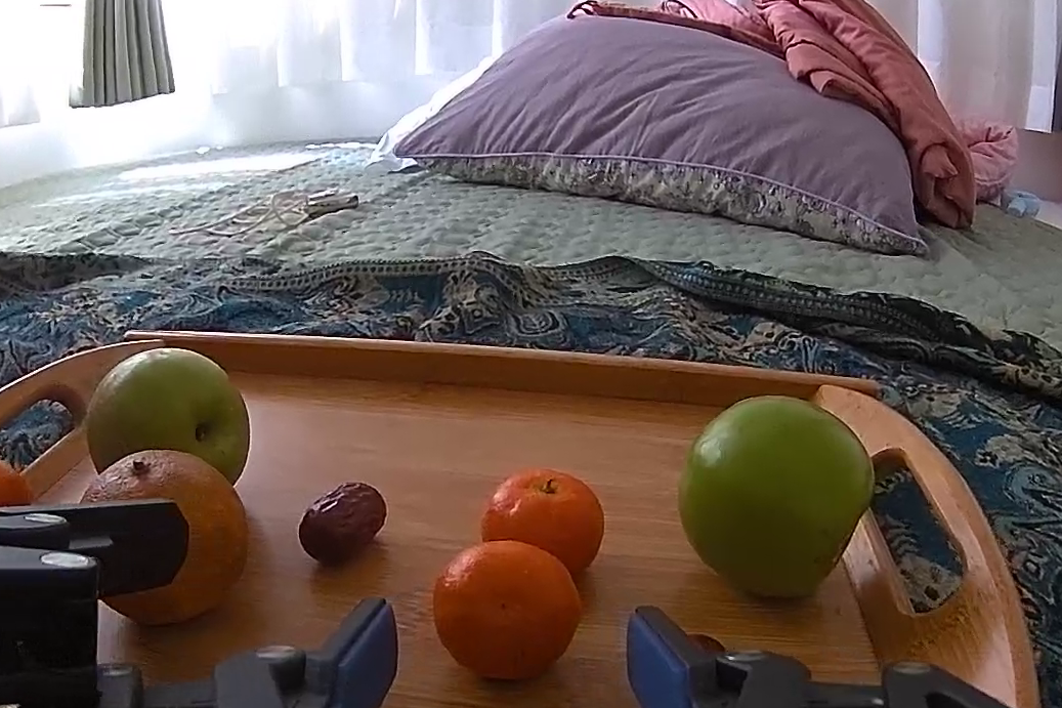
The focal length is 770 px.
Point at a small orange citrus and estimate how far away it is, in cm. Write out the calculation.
Position in the image: (503, 604)
Opposite edges: (432, 610), (581, 610)
Apparent span = 581 − 432 = 149 px
Actual span ≈ 3.8 cm
Depth = focal length × actual span ÷ apparent span = 770 × 3.8 ÷ 149 = 19.6 cm
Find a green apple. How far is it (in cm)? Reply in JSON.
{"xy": [776, 484], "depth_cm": 20.2}
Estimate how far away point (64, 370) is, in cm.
30.9
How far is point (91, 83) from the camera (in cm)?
139.9
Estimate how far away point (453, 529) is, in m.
0.257
